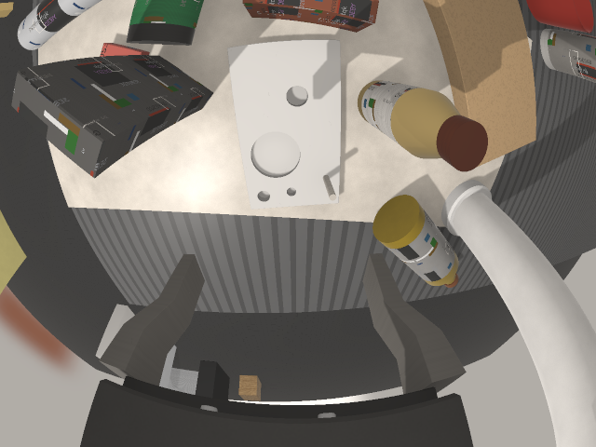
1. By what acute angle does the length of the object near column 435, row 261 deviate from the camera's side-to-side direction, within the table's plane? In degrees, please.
41°
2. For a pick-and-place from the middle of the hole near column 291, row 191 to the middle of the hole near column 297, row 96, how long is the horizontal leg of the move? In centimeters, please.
10.3 cm
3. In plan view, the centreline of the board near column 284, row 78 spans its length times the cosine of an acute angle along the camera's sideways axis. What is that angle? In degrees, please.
87°
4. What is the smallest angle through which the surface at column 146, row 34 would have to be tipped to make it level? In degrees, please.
7°
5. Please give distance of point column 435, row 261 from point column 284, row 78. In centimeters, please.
27.2 cm
